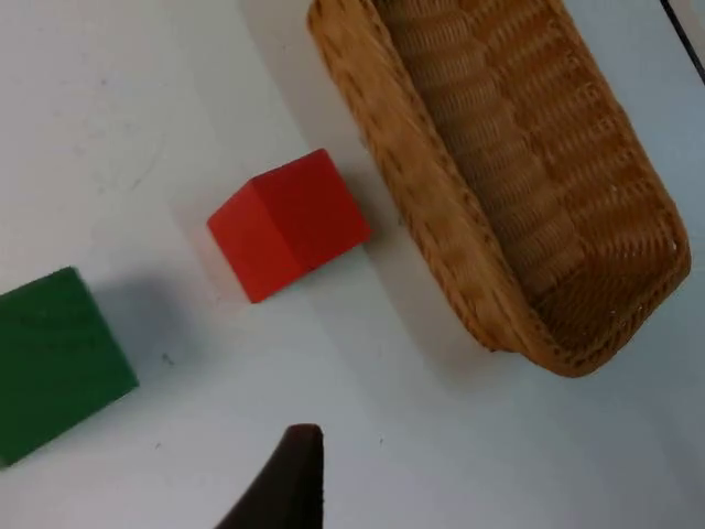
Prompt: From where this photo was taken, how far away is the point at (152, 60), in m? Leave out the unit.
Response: 0.360

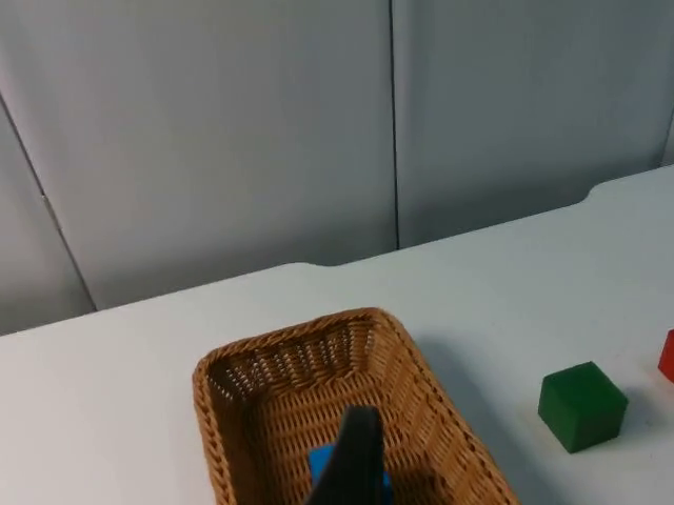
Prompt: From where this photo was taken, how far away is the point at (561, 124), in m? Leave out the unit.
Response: 0.857

